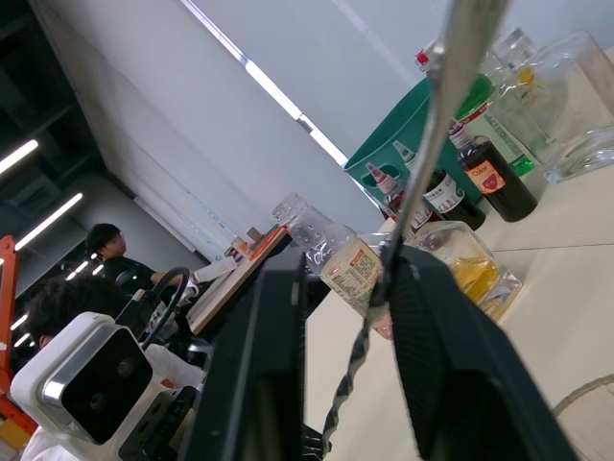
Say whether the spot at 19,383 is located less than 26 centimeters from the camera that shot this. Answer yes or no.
yes

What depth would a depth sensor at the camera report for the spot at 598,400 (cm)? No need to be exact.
The estimated depth of the spot at 598,400 from the camera is 13 centimeters.

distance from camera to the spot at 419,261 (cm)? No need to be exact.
The scene depth at the spot at 419,261 is 8 centimeters.

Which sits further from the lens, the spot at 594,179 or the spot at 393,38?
Of the spot at 393,38 and the spot at 594,179, the camera is farther from the spot at 393,38.

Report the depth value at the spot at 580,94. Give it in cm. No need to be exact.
From where the picture was taken, the spot at 580,94 is about 35 centimeters away.

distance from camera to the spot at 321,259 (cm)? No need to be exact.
In this image, the depth of the spot at 321,259 is roughly 40 centimeters.

